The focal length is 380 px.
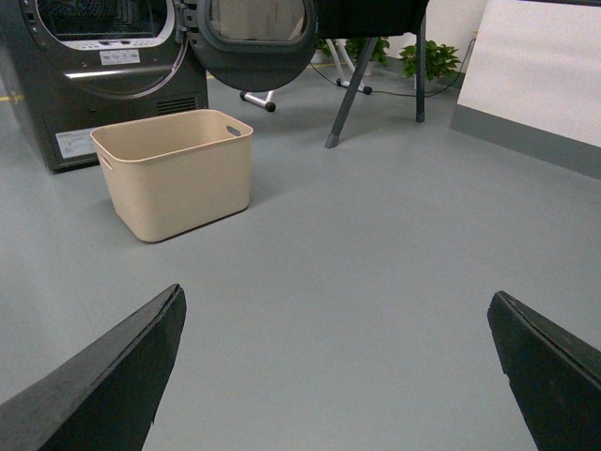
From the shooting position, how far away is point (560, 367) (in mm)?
76

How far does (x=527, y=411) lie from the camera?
0.285 ft

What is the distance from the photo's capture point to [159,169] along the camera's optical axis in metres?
0.884

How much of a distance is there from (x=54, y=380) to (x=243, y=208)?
3.451 ft

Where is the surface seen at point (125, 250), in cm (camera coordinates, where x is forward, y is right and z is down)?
(95.5, -44.7, 4.9)

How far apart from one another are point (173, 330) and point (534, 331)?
3.29 inches

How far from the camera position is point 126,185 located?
2.918ft

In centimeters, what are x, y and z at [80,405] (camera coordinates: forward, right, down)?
(6.1, -3.6, 2.8)

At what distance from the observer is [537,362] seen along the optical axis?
82 mm

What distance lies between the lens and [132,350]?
7.4 cm

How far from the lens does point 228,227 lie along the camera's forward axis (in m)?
1.069

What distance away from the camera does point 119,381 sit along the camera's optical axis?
0.070 m

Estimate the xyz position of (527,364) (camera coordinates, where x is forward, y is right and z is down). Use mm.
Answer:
(85, 52, 30)

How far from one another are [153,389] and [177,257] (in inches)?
35.59

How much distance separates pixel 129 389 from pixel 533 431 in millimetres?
89

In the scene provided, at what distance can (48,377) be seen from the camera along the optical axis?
0.065 metres
